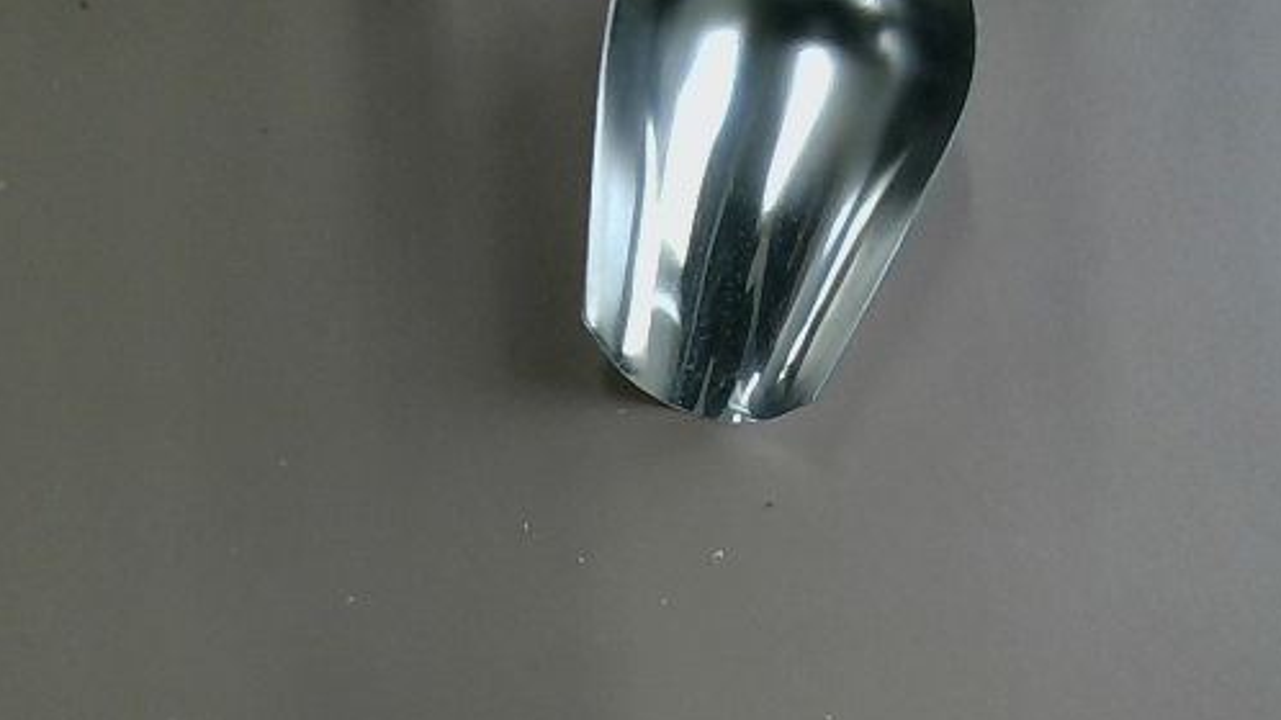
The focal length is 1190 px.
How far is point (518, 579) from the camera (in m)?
0.344
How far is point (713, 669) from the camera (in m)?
0.344
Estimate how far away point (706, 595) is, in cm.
34.5
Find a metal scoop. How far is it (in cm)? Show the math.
Pixel: (765, 153)
Opposite edges: (591, 145), (935, 174)
Apparent size = sqrt((935 - 591)^2 + (174 - 145)^2) = 345 px
True size: about 9.3 cm
Depth = focal length * true size / apparent size = 1190 * 9.3 / 345 = 32.1 cm
